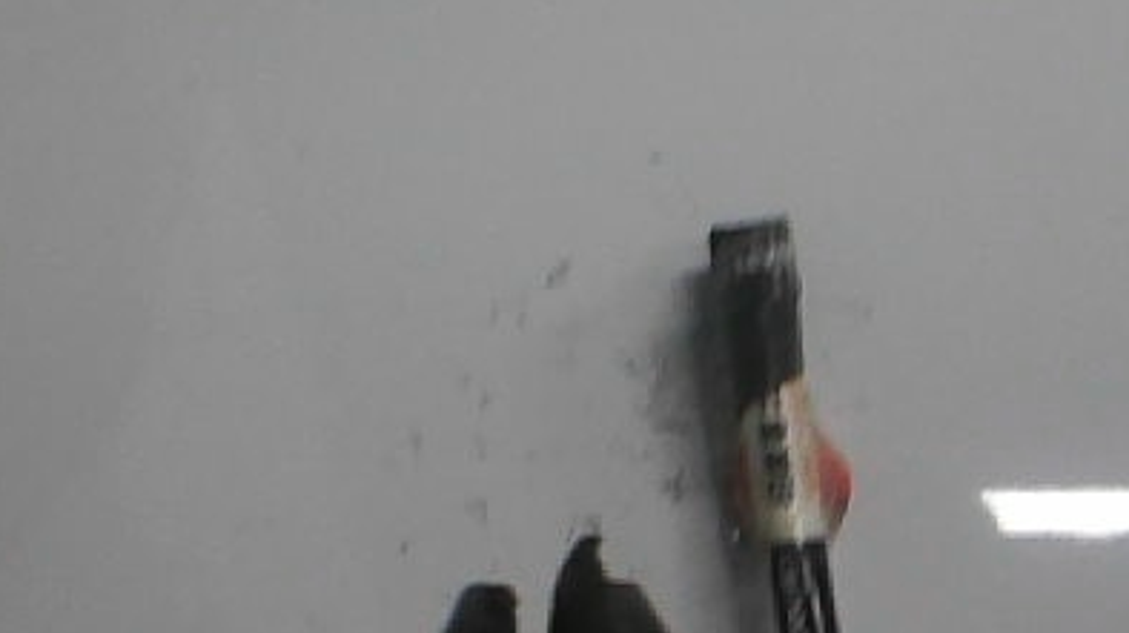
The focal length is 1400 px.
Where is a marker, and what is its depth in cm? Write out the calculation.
Position in the image: (789, 468)
Edges: (735, 511), (846, 501)
Size in the image = √((846 − 735)² + (511 − 501)²) = 111 px
True size ≈ 2.7 cm
Distance = focal length × true size ÷ size in the image = 1400 × 2.7 ÷ 111 = 34.1 cm
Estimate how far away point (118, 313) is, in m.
0.393
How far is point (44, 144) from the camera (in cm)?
40.3
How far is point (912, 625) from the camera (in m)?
0.356
